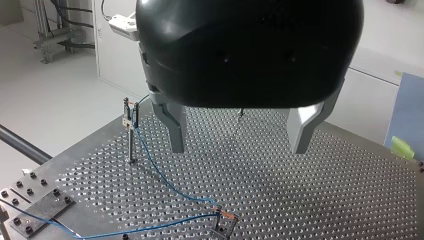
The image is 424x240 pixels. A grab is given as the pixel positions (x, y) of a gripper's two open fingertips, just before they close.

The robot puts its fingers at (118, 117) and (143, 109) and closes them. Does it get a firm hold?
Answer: Yes

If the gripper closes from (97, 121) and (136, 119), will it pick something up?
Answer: No

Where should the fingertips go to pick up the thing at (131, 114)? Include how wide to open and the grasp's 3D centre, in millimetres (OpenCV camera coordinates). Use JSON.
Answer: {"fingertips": [[118, 106], [144, 119]], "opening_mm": 66, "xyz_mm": [-169, -27, 617]}

